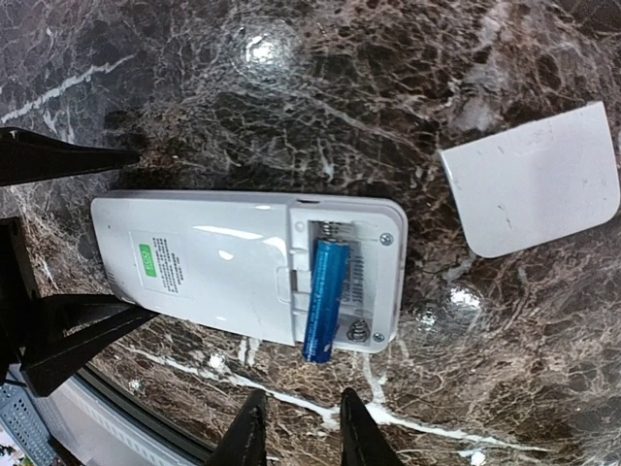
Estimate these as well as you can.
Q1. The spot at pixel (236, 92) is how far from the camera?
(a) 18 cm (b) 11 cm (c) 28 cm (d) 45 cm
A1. (b) 11 cm

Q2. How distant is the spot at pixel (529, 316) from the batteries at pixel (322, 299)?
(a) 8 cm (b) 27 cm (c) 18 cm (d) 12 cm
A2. (a) 8 cm

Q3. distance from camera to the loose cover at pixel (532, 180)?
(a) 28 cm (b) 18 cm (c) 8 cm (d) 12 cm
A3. (c) 8 cm

